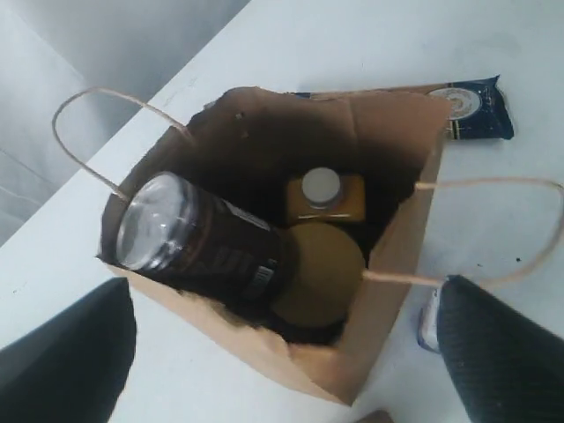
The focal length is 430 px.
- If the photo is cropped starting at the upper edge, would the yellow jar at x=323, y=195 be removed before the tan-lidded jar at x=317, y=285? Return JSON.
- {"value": "yes"}
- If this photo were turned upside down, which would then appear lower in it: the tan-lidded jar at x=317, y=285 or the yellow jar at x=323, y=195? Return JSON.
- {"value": "the yellow jar"}
